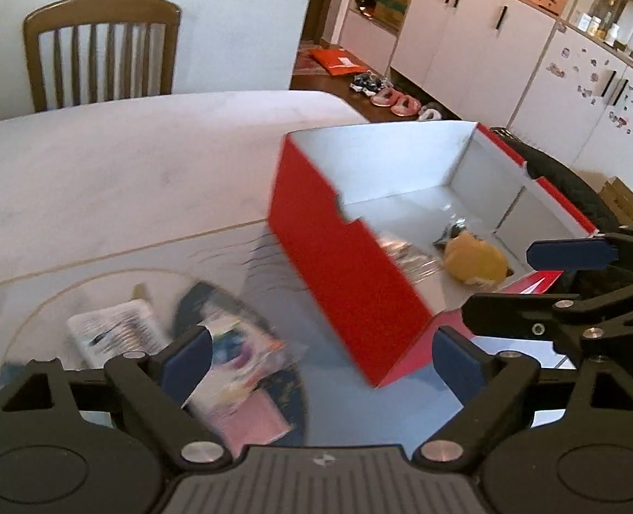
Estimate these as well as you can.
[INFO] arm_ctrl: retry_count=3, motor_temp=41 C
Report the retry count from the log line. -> The retry count is 3.
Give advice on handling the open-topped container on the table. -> Grip it gently by a side wall and keep it level so the things inside don't spill out.
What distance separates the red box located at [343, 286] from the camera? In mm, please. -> 320
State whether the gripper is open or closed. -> Open
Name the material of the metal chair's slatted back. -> The chair looks wooden, not metal.
